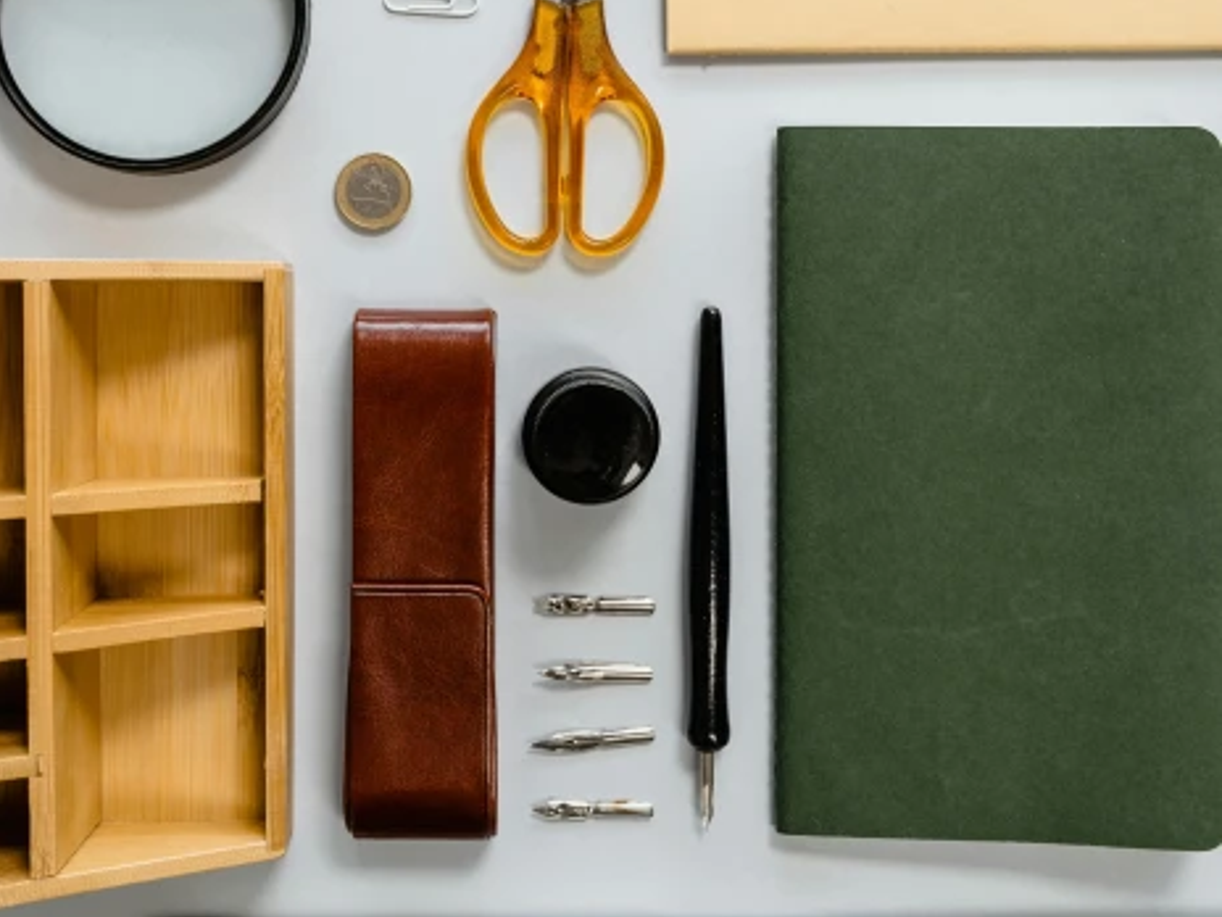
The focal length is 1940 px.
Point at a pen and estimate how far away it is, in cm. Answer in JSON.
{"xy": [709, 567], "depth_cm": 57.9}
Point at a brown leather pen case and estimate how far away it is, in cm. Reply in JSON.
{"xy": [420, 578], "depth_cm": 56.7}
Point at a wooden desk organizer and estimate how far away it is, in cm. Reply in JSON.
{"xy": [69, 578], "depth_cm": 55.1}
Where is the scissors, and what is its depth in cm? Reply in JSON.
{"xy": [570, 48], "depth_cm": 58.7}
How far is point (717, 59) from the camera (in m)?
0.593
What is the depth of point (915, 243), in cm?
58.3
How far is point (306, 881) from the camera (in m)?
0.588
